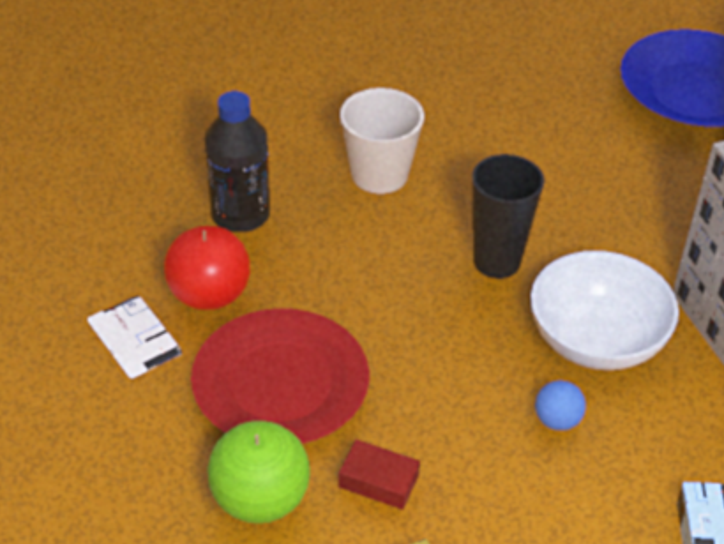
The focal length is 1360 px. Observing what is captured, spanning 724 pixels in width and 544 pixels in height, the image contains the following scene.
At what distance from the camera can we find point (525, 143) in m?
1.447

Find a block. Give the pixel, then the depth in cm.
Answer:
[378, 474], 111.9 cm

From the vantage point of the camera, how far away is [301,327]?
4.088 feet

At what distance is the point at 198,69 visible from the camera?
5.000 ft

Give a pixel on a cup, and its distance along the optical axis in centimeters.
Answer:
(380,120), 140.0 centimeters

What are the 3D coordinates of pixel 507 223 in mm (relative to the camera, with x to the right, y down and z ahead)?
(133, -44, 1245)

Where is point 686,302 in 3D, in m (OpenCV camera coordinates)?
(0.303, 0.029, 1.277)

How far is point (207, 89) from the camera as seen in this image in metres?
1.500

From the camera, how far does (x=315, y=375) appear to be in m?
1.216

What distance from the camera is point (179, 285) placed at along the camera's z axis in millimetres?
1232

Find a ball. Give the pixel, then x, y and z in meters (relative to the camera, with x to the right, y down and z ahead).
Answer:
[560, 405], at (0.169, 0.113, 1.155)

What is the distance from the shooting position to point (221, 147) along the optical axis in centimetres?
127.4

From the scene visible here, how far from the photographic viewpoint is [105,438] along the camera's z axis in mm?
1167
